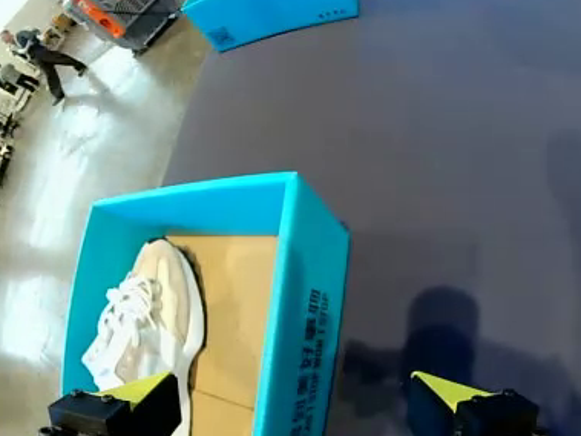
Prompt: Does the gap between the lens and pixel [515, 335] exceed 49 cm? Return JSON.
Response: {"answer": false}

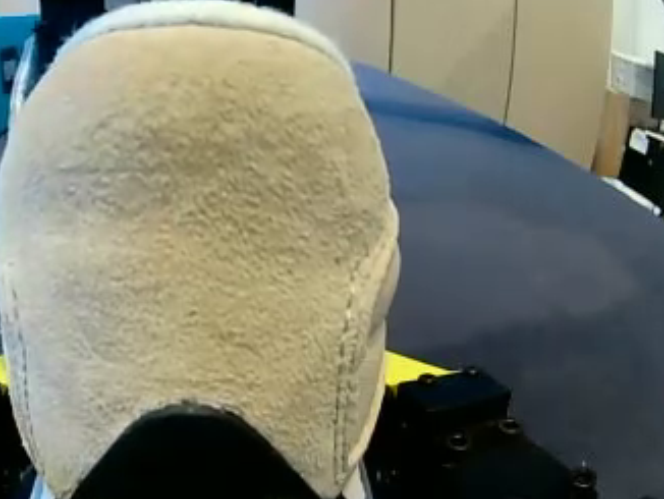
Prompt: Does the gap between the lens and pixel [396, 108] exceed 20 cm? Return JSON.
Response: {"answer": true}

